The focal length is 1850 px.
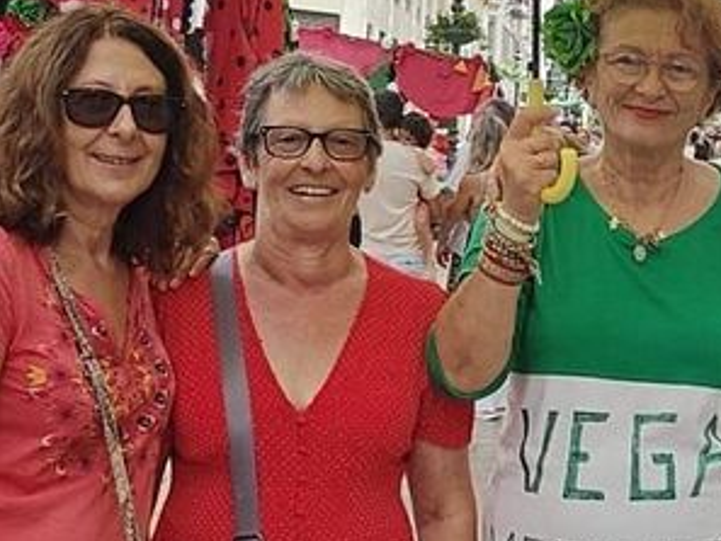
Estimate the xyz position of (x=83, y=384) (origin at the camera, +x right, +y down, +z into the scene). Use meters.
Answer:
(-0.36, 0.15, 2.57)

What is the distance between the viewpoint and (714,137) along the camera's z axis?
2464 cm

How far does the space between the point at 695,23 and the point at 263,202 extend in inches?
28.3

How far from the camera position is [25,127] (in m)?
2.63

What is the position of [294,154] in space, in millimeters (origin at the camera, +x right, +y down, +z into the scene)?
(-88, -167, 2685)

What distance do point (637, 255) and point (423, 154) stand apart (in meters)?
7.25

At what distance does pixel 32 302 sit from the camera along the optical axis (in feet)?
8.42

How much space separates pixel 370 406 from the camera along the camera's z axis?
269 centimetres

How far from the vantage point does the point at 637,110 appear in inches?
111

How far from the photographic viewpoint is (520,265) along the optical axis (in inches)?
104

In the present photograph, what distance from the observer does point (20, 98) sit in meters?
2.66

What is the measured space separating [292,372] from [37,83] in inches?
21.1

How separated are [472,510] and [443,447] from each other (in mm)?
115

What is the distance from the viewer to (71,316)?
8.51 feet

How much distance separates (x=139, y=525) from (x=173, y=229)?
0.44 metres

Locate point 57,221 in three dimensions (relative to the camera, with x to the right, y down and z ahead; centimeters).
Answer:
(-41, -7, 265)

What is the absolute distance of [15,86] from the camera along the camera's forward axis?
267cm
